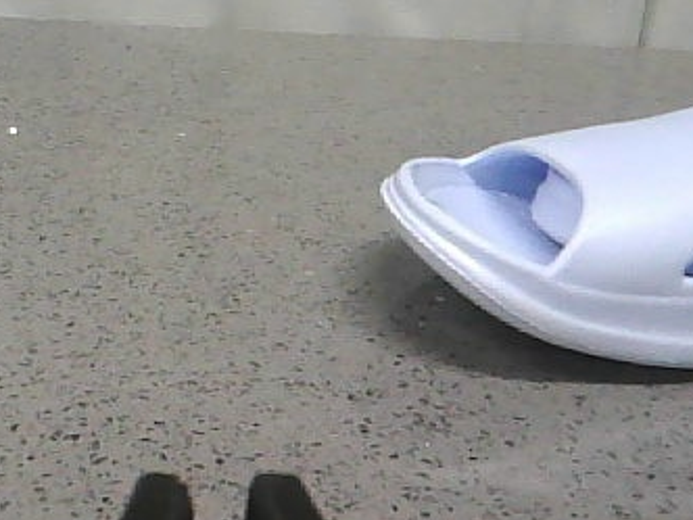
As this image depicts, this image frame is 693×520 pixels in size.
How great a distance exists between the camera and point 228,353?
0.290m

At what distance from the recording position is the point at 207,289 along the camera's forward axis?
32.3cm

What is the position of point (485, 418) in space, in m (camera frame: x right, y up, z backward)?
(0.036, -0.042, -0.277)

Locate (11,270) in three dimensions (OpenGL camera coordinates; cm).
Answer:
(-10.7, -0.3, -32.0)

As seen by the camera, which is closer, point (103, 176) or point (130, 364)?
point (130, 364)

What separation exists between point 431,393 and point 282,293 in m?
0.065

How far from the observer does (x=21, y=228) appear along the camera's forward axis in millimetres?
348

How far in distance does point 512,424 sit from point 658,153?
3.65 inches

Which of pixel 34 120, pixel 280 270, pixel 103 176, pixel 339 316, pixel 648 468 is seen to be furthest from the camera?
pixel 34 120

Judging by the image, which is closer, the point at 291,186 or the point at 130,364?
the point at 130,364

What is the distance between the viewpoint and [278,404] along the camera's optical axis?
27.2cm

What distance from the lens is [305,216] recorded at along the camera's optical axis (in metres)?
0.381

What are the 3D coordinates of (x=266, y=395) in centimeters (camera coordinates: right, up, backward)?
(-2.1, -3.6, -27.4)

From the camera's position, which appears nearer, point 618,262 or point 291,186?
point 618,262

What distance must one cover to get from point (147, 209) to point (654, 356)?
18.0 cm

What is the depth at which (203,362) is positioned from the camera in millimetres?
285

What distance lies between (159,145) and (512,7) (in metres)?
0.293

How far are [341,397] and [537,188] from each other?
0.100 m

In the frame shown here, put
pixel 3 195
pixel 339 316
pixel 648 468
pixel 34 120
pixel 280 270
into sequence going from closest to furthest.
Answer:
1. pixel 648 468
2. pixel 339 316
3. pixel 280 270
4. pixel 3 195
5. pixel 34 120

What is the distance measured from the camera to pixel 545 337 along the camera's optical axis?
0.285 metres

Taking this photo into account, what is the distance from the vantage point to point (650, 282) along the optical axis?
28.6 cm

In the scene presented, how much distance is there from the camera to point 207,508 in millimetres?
231
